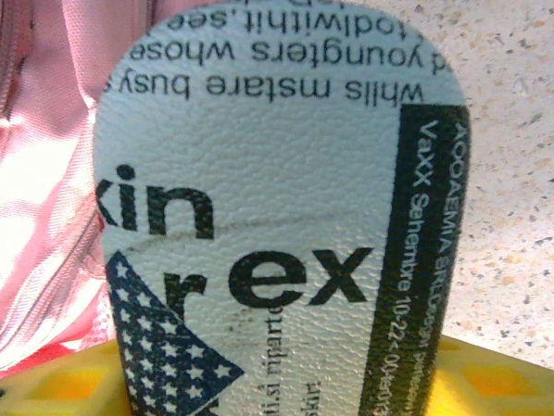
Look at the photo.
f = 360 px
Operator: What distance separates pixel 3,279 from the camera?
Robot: 13.7 cm
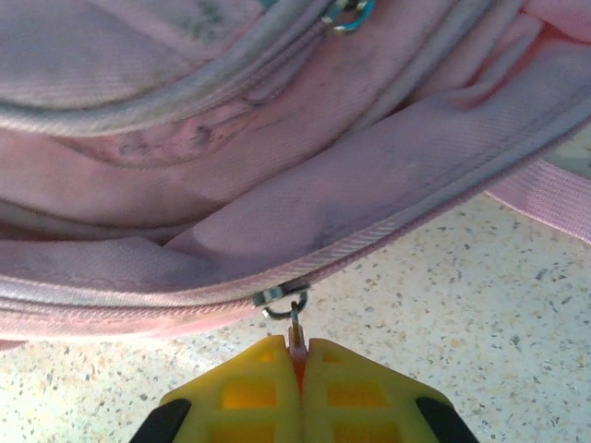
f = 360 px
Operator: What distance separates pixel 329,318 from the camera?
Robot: 17.0 cm
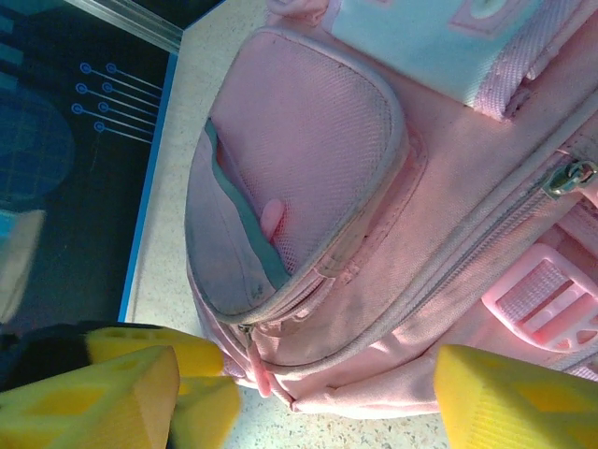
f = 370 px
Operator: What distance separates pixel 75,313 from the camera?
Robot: 67.0 cm
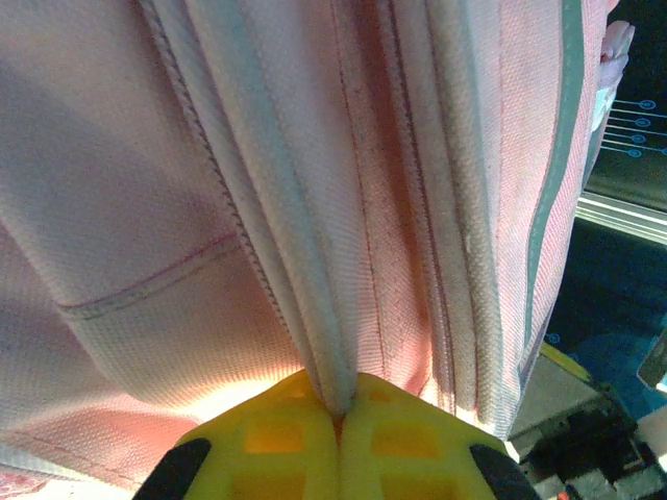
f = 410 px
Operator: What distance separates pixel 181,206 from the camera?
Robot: 7.6 cm
